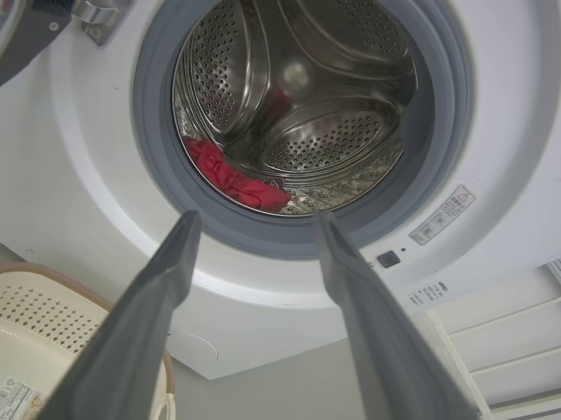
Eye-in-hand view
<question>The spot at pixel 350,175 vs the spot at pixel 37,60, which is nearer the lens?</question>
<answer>The spot at pixel 37,60 is closest.</answer>
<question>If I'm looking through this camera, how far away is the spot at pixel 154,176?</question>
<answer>The depth is 34.0 centimeters.</answer>
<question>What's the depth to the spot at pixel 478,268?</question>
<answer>Estimated at 35.4 centimeters.</answer>
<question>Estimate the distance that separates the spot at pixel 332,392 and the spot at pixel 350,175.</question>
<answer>71.7 centimeters or so.</answer>
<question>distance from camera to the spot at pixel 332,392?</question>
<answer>It's roughly 94.5 centimeters from the lens.</answer>
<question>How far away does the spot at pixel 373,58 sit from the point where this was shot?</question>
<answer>57.6 centimeters, roughly.</answer>
